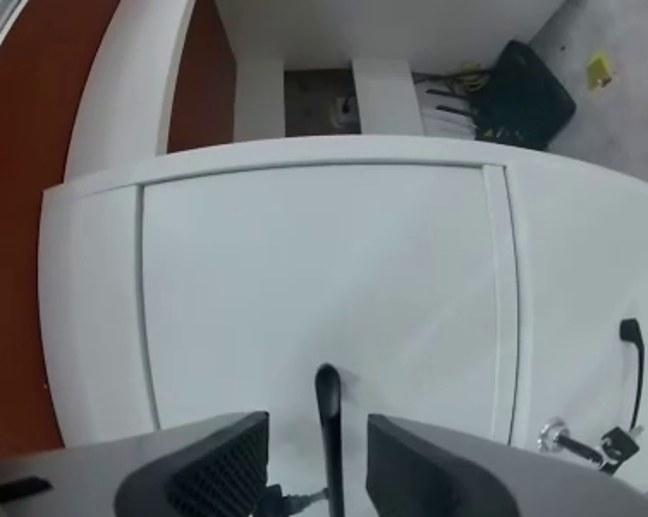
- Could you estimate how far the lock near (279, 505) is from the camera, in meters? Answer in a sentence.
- The lock near (279, 505) lies at roughly 0.091m from the camera.
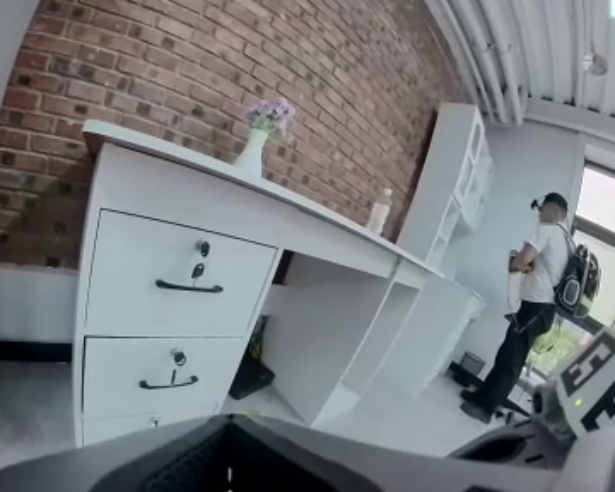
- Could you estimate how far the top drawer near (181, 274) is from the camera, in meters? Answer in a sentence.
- The top drawer near (181, 274) lies at roughly 0.350m from the camera.
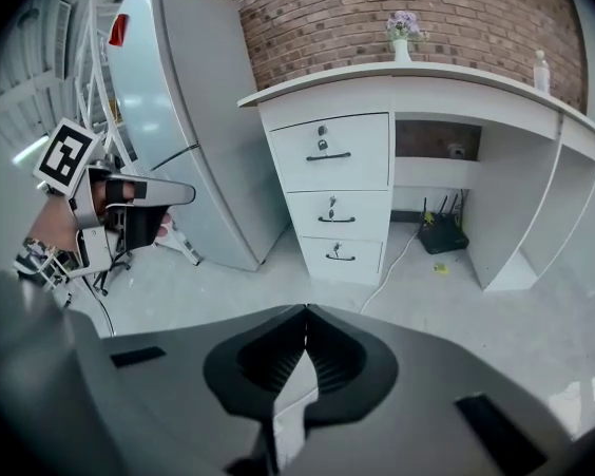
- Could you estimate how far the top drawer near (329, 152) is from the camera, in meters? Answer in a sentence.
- The top drawer near (329, 152) lies at roughly 0.362m from the camera.
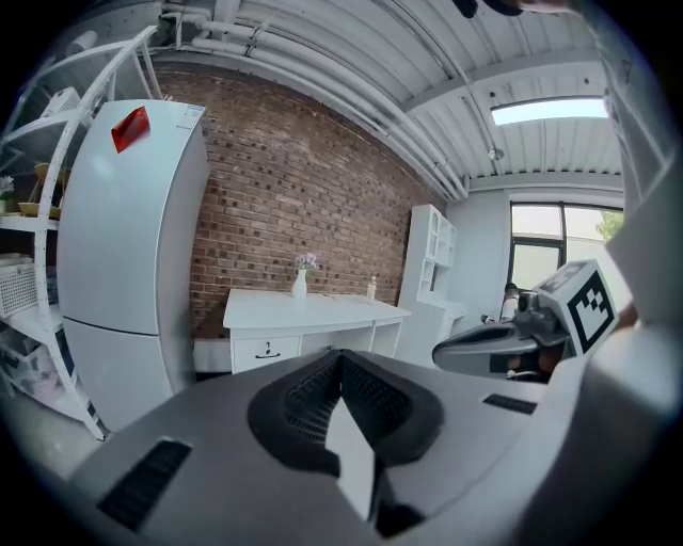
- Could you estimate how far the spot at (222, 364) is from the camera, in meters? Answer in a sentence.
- The spot at (222, 364) lies at roughly 0.947m from the camera.
